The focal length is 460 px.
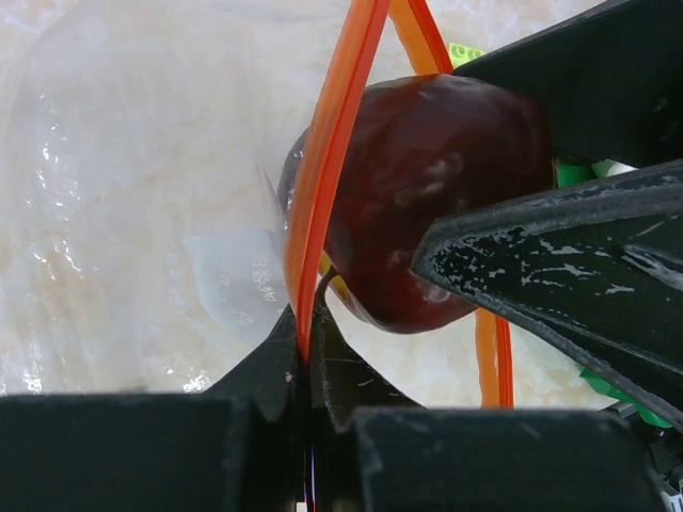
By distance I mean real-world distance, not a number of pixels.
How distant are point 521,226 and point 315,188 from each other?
0.046m

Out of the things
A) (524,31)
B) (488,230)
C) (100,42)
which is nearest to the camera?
(488,230)

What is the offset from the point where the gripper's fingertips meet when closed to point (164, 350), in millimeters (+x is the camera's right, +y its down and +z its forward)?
(-102, 41, 138)

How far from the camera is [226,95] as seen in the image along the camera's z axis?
0.317 m

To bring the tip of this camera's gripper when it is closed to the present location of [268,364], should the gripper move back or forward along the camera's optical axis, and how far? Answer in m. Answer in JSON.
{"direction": "back", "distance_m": 0.057}

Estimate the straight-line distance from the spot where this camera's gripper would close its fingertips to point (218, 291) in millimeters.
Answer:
170

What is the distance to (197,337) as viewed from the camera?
29.6 centimetres

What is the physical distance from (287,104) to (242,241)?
10.7 cm

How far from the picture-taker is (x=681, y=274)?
8.0cm

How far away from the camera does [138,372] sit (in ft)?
0.915

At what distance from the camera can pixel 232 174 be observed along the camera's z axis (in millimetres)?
314

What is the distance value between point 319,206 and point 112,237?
8.70 inches

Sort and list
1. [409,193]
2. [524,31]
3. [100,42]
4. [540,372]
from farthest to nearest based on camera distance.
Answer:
[524,31], [540,372], [100,42], [409,193]

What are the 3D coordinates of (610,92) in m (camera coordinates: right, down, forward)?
(0.087, -0.053, 0.155)

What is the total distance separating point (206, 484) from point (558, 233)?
0.240 ft

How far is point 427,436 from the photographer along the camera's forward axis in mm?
33

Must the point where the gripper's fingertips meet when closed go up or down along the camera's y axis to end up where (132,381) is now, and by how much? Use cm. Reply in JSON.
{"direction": "down", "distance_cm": 5.9}

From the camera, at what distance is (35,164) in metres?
0.265

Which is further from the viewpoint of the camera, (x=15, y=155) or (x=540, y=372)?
(x=540, y=372)

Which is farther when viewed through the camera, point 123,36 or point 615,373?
point 123,36

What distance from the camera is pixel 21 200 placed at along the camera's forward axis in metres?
0.260

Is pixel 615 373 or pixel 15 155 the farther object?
pixel 15 155

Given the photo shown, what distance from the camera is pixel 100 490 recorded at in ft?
0.095

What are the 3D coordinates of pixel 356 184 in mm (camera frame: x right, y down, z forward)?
(4, -18, 116)

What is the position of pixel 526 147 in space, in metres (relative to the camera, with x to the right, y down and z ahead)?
(0.046, -0.027, 0.118)

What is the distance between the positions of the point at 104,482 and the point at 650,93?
181mm
